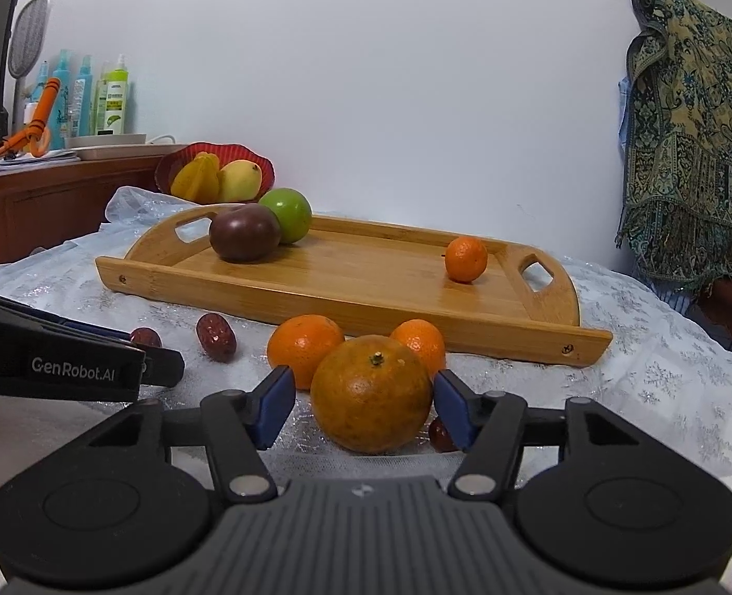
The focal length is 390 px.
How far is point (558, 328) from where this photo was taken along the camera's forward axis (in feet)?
0.715

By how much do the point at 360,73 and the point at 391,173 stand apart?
8.45 inches

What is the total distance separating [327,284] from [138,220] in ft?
1.128

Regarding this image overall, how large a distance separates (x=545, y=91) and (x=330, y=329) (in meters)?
0.707

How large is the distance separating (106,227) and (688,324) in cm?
74.0

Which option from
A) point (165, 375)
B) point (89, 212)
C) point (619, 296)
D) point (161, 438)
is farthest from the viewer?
point (89, 212)

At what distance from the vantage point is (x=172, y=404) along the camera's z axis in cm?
16.9

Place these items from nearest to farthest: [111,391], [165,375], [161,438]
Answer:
[161,438], [111,391], [165,375]

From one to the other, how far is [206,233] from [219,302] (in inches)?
8.16

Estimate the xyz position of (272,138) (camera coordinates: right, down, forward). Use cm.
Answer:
(-19.5, -32.8, 73.7)

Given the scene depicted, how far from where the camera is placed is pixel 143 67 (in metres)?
0.705

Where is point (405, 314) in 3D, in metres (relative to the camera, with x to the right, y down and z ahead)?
(0.023, 0.010, 0.227)

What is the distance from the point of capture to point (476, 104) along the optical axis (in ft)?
2.162

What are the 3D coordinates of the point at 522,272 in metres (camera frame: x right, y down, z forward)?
(0.159, -0.024, 0.372)

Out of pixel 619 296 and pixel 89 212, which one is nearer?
pixel 619 296

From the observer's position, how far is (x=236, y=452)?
69mm

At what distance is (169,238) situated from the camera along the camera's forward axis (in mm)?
319

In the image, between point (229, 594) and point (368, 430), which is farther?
point (368, 430)

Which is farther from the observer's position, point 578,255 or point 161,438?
point 578,255

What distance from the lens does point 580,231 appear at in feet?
2.328

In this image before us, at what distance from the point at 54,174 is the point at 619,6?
1086mm

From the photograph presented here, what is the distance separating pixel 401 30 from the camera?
0.626 m

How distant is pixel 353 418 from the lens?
0.127 m
